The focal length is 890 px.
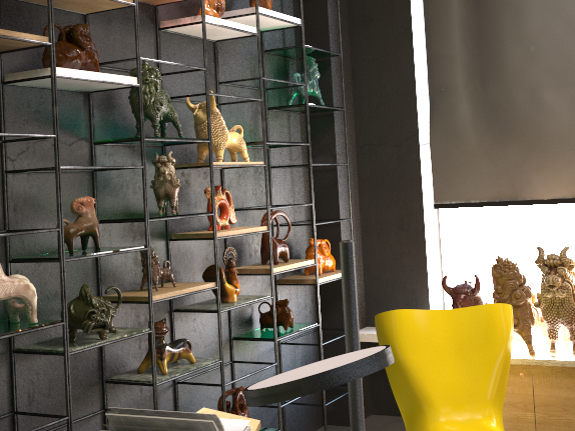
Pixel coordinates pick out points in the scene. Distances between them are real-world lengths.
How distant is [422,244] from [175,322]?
1.90 meters

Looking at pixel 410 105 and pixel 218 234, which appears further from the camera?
pixel 410 105

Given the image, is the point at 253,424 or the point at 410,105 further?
the point at 410,105

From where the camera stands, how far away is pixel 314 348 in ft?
18.0

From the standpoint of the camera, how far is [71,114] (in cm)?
367

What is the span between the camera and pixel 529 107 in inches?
202

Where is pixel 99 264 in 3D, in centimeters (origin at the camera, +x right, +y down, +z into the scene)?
(-79, 21, 380)

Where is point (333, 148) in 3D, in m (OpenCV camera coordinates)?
(0.28, -0.42, 5.47)

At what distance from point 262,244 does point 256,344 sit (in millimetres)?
581

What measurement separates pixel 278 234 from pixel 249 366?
73cm

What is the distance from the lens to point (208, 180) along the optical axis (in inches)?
179

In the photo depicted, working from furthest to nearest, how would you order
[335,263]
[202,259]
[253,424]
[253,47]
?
[335,263] > [253,47] > [202,259] > [253,424]

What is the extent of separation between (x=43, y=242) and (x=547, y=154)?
2966mm

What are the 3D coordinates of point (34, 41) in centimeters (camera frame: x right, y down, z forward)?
(-90, -62, 312)

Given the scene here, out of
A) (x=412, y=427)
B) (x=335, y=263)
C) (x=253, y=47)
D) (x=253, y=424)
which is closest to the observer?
(x=253, y=424)

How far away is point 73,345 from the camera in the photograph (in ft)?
11.0

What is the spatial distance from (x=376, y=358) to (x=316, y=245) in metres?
3.94

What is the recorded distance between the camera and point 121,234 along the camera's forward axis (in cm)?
394

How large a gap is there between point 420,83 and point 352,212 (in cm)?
93

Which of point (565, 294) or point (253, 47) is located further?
point (253, 47)

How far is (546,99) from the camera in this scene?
5101 millimetres

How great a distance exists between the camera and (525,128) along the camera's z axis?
203 inches

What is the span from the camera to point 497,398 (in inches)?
161
